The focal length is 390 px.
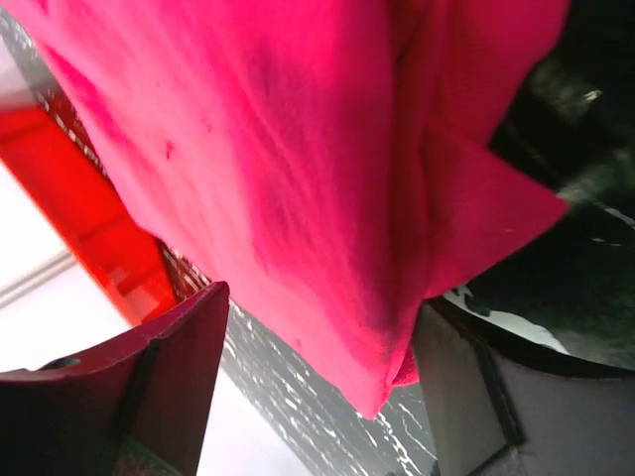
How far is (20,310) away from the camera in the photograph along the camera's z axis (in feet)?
2.49

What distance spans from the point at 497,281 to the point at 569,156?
0.05 metres

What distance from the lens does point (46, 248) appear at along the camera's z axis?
76.1 cm

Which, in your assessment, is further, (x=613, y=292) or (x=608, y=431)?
(x=613, y=292)

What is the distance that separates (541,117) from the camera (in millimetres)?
81

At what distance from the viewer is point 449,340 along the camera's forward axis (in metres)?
0.10

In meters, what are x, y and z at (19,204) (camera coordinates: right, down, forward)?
(-0.501, -0.062, 0.636)

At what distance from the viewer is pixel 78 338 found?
765 mm

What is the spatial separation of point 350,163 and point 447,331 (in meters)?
0.05

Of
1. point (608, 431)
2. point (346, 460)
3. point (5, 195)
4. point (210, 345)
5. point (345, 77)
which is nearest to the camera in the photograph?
point (608, 431)

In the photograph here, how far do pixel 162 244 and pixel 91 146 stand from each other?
134mm

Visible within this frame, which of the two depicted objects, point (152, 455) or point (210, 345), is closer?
point (152, 455)

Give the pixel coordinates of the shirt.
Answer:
[299, 149]

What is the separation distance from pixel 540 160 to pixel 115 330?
2.849 ft

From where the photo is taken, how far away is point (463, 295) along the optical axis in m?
0.13

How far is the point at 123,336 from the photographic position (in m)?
0.09

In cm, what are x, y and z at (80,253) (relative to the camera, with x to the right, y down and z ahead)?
(-25.6, 1.2, 40.9)

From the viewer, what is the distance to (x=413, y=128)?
8.8 cm
